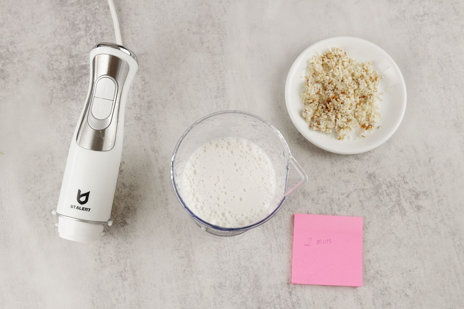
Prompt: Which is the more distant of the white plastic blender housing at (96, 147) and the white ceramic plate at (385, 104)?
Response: white ceramic plate

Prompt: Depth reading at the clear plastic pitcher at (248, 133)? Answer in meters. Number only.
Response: 0.438

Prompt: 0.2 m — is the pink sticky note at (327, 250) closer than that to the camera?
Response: no

